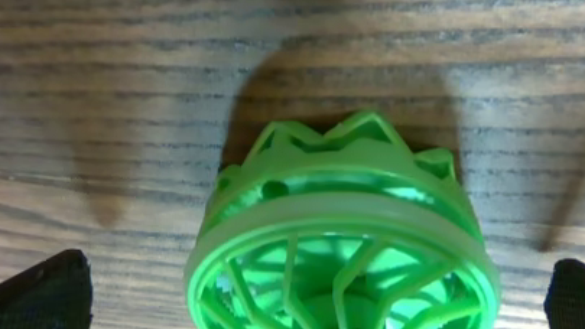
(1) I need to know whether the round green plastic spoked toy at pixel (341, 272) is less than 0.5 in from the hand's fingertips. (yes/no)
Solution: no
